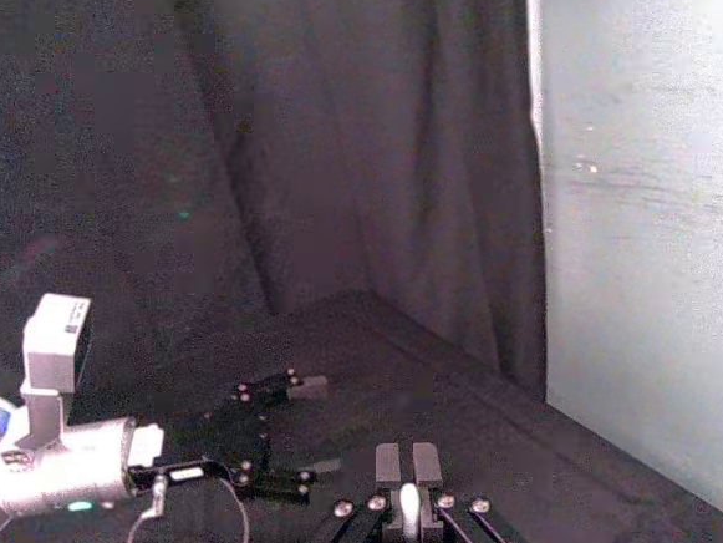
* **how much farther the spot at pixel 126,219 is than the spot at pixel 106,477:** 367 mm
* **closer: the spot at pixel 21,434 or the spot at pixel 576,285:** the spot at pixel 21,434
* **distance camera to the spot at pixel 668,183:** 629 mm
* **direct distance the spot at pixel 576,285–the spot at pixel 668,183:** 236 mm
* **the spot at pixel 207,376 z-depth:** 694 mm
